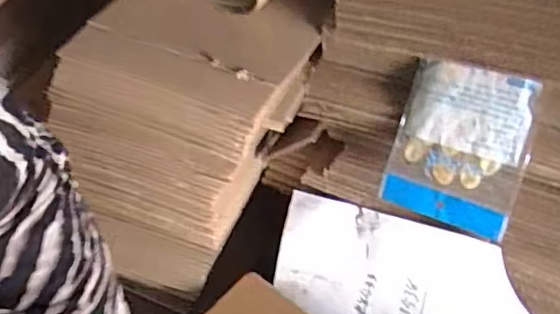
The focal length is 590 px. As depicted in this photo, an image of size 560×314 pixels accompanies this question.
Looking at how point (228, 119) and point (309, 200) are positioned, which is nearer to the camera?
point (228, 119)

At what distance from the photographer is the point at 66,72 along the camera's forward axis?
0.736 m

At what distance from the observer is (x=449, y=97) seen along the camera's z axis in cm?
63.6

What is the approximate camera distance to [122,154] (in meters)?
0.757

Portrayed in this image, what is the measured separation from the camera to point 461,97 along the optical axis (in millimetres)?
630

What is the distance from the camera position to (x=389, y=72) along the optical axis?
0.671 m

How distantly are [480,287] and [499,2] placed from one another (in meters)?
0.324

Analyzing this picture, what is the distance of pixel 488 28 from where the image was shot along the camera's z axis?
59.0 cm

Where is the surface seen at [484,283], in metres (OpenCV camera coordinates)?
(0.237, 0.147, 0.682)

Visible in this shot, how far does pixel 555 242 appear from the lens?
0.656 m

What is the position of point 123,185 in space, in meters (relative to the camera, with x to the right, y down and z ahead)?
(-0.208, 0.037, 0.777)

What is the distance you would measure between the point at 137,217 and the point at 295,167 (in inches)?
8.89

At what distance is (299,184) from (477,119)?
0.859 ft

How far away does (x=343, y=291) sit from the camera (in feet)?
2.496

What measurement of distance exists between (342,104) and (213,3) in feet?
0.684

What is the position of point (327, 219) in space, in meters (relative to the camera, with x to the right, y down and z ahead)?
(0.062, 0.081, 0.760)

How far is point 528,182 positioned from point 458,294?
155 millimetres

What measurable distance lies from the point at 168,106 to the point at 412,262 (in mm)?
350

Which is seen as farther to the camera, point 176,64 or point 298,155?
point 298,155

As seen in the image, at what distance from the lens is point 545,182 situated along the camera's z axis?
632mm

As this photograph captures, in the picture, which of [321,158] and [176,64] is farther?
[321,158]
